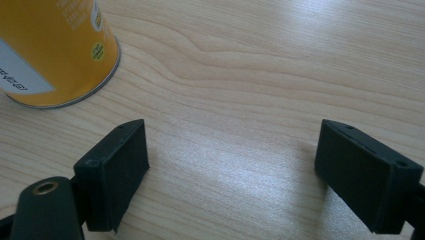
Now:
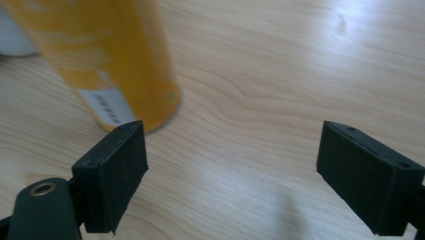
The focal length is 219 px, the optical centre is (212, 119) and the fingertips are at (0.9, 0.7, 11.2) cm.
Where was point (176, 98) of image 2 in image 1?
[113, 56]
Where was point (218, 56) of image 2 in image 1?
[166, 4]
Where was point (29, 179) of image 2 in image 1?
out of view
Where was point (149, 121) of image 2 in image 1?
[75, 86]
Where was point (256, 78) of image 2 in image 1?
[213, 28]
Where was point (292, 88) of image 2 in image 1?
[257, 38]
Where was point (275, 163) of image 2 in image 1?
[235, 127]
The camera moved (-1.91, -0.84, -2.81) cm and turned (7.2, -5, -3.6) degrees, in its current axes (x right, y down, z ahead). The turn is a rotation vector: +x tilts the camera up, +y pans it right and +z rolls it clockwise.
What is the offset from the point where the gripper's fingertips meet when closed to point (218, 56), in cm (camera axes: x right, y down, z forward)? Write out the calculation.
In image 1: (166, 4)
Lens distortion: small
Without the rotation = (166, 4) rotated by (-7.2, 5, 3.6) degrees = (194, 36)
Disparity in x = 194 - 218 = -24 px
Pixels from centre = 194 - 212 = -18 px
Depth = (focal length · move right - pixels from centre · move ahead) / disparity = (219 · (-1.91) - (-18) · (-2.81)) / (-24) = (-418.29 - 50.58) / (-24) = -468.87 / (-24) = 19.5 cm
Right of the camera = (x - centre x) · depth / focal length = (218 - 212) · 19.5 / 219 = 0.5 cm
Down from the camera = (y - centre y) · depth / focal length = (56 - 119) · 19.5 / 219 = -5.6 cm
Offset = (right, down, depth) - fingertips = (0.5, -5.6, 19.5) - (0.9, 0.7, 11.2) = (-0.4, -6.3, 8.3) cm
Between the fingers? no
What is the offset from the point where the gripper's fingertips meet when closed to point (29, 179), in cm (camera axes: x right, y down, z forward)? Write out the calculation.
In image 1: out of view, so can't triangulate
Depth ≈ 13.9 cm
Right of the camera = (x - centre x) · depth / focal length = (29 - 212) · 13.9 / 219 = -11.6 cm
Down from the camera = (y - centre y) · depth / focal length = (179 - 119) · 13.9 / 219 = 3.8 cm
Offset = (right, down, depth) - fingertips = (-11.6, 3.8, 13.9) - (0.9, 0.7, 11.2) = (-12.5, 3.1, 2.7) cm
Between the fingers? no
